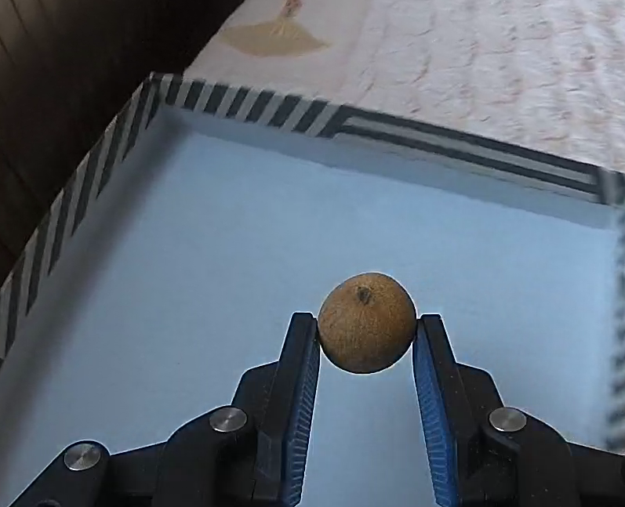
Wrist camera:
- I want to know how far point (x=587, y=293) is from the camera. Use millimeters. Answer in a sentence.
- In camera coordinates, point (x=587, y=293) has a depth of 175 millimeters.
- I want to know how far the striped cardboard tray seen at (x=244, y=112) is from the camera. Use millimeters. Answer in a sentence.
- In camera coordinates, the striped cardboard tray seen at (x=244, y=112) has a depth of 211 millimeters.
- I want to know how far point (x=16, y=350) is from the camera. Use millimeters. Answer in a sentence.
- In camera coordinates, point (x=16, y=350) has a depth of 170 millimeters.
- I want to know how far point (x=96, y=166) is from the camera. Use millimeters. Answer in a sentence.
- In camera coordinates, point (x=96, y=166) has a depth of 194 millimeters.
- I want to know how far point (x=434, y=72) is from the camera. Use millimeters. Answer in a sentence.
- In camera coordinates, point (x=434, y=72) has a depth of 251 millimeters.
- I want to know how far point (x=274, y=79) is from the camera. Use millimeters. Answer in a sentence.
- In camera coordinates, point (x=274, y=79) has a depth of 260 millimeters.
